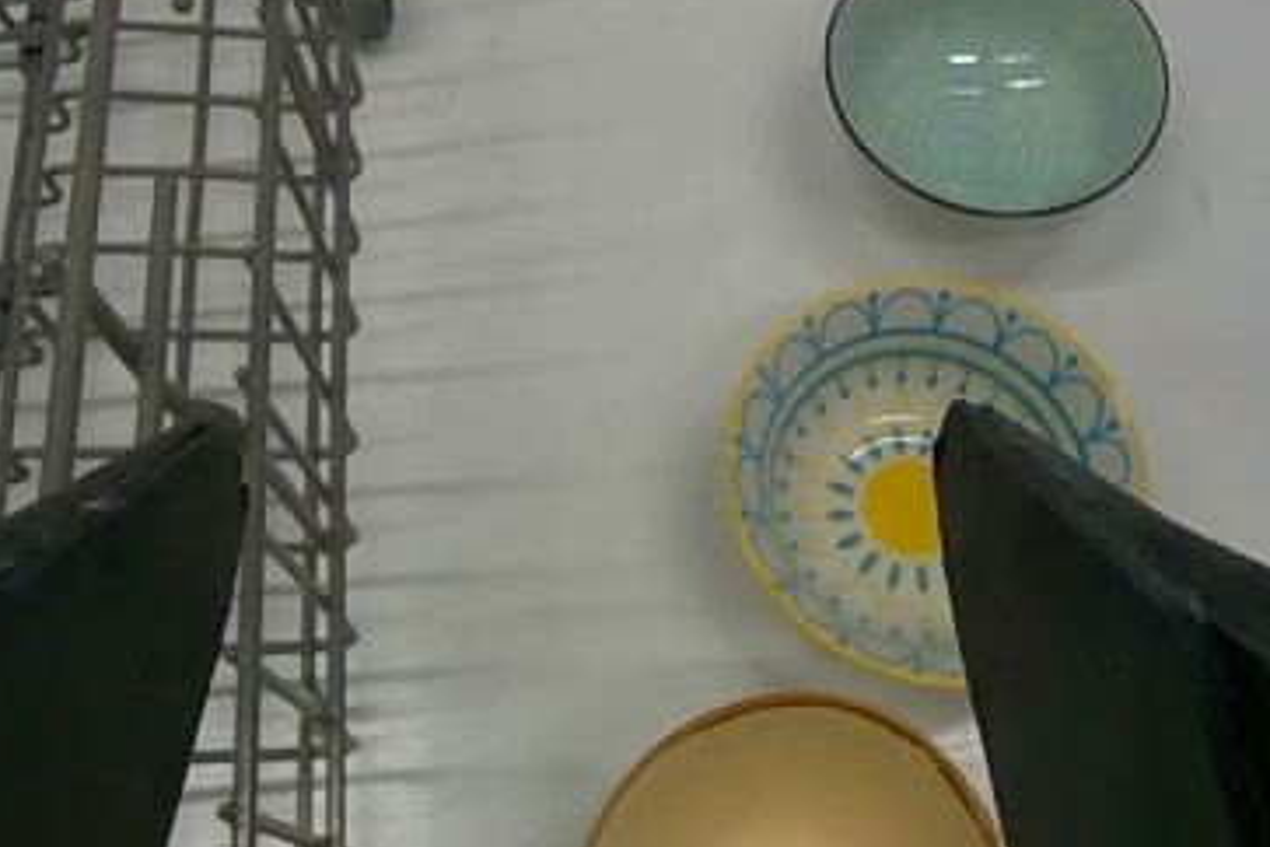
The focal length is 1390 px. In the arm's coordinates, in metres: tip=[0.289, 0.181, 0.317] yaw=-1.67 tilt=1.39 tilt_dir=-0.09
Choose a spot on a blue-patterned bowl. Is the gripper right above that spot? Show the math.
Blue-patterned bowl: at (844, 400)
Where the gripper would land: (663, 810)
Gap right in the image ~ 0.060 m
Gap up in the image ~ 0.126 m
Image right, in the arm's axes = (cos(yaw), sin(yaw)) = (cos(-1.67), sin(-1.67)) = (-0.099, -0.995)
Image up, in the arm's axes = (-sin(yaw), cos(yaw)) = (0.995, -0.099)
Move = gap right * image right + gap up * image up = 0.060 * (-0.099, -0.995) + 0.126 * (0.995, -0.099) = (0.119, -0.072) m
New position = tip + move = (0.289, 0.181) + (0.119, -0.072) = (0.408, 0.109) m
Length of the move = sqrt(0.119**2 + (-0.072)**2) = 0.139 m
Lined up (within 0.02 m)? 0.139 >= 0.02, so no
